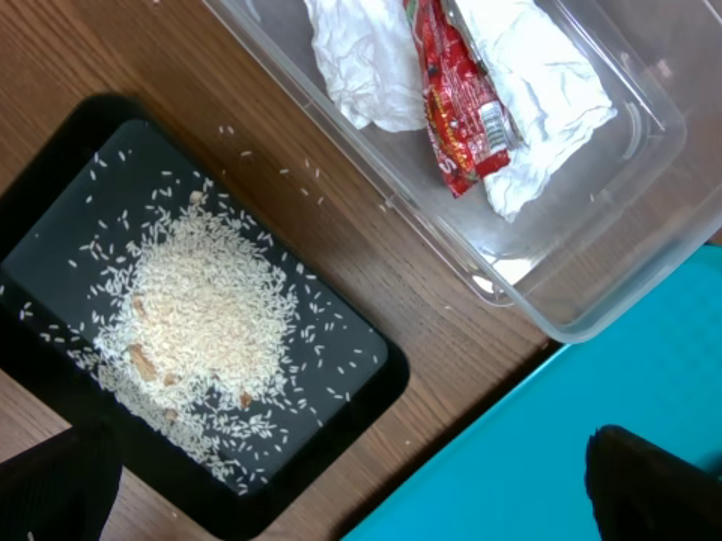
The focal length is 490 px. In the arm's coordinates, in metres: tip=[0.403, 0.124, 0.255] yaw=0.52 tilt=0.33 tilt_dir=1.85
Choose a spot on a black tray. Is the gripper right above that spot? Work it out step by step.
Black tray: pixel (5, 271)
Going straight down, the gripper lands at: (326, 268)
Gap right in the picture ≈ -0.225 m
Gap up in the picture ≈ -0.003 m
Picture right, in the arm's axes = (cos(yaw), sin(yaw)) = (cos(0.52), sin(0.52)) = (0.868, 0.497)
Picture up, in the arm's axes = (-sin(yaw), cos(yaw)) = (-0.497, 0.868)
Move = gap right · picture right + gap up · picture up = -0.225 · (0.868, 0.497) + (-0.003) · (-0.497, 0.868) = (-0.194, -0.114) m
Target = tip + move = (0.403, 0.124) + (-0.194, -0.114) = (0.209, 0.010) m
Length of the move = √((-0.194)² + (-0.114)²) = 0.225 m
Lined up (within 0.02 m)? 0.225 ≥ 0.02, so no
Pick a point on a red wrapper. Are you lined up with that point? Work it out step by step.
Red wrapper: pixel (470, 128)
Going straight down, the gripper lands at: (326, 268)
Gap right in the picture ≈ 0.093 m
Gap up in the picture ≈ 0.096 m
Picture right, in the arm's axes = (cos(yaw), sin(yaw)) = (cos(0.52), sin(0.52)) = (0.868, 0.497)
Picture up, in the arm's axes = (-sin(yaw), cos(yaw)) = (-0.497, 0.868)
Move = gap right · picture right + gap up · picture up = 0.093 · (0.868, 0.497) + 0.096 · (-0.497, 0.868) = (0.033, 0.130) m
Target = tip + move = (0.403, 0.124) + (0.033, 0.130) = (0.436, 0.254) m
Length of the move = √(0.033² + 0.130²) = 0.134 m
Lined up (within 0.02 m)? 0.134 ≥ 0.02, so no
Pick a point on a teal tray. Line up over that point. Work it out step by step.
Teal tray: pixel (704, 373)
Going straight down, the gripper lands at: (326, 268)
Gap right in the picture ≈ 0.299 m
Gap up in the picture ≈ -0.084 m
Picture right, in the arm's axes = (cos(yaw), sin(yaw)) = (cos(0.52), sin(0.52)) = (0.868, 0.497)
Picture up, in the arm's axes = (-sin(yaw), cos(yaw)) = (-0.497, 0.868)
Move = gap right · picture right + gap up · picture up = 0.299 · (0.868, 0.497) + (-0.084) · (-0.497, 0.868) = (0.301, 0.076) m
Target = tip + move = (0.403, 0.124) + (0.301, 0.076) = (0.704, 0.200) m
Length of the move = √(0.301² + 0.076²) = 0.310 m
Already lined up (within 0.02 m)? 0.310 ≥ 0.02, so no
